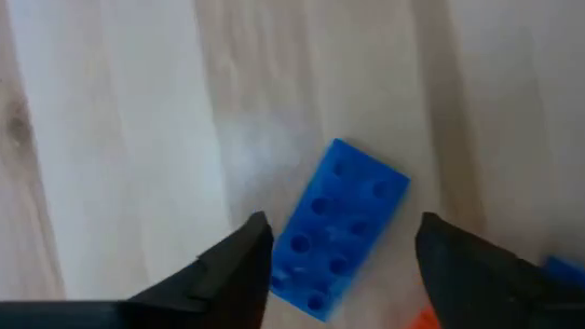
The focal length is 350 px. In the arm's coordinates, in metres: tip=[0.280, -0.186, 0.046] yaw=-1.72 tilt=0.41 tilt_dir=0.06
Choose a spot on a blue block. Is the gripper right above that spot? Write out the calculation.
Blue block: at (339, 228)
Where the gripper would land: (343, 227)
Offset right in the image: about -0.001 m
Offset up in the image: about -0.001 m
Image right, in the arm's axes = (cos(yaw), sin(yaw)) = (cos(-1.72), sin(-1.72)) = (-0.149, -0.989)
Image up, in the arm's axes = (-sin(yaw), cos(yaw)) = (0.989, -0.149)
Move = offset right * image right + offset up * image up = -0.001 * (-0.149, -0.989) + (-0.001) * (0.989, -0.149) = (-0.001, 0.001) m
New position = tip + move = (0.280, -0.186) + (-0.001, 0.001) = (0.279, -0.185) m
Distance to move = sqrt((-0.001)^2 + 0.001^2) = 0.001 m
Lined up (within 0.02 m)? 0.001 < 0.02, so yes
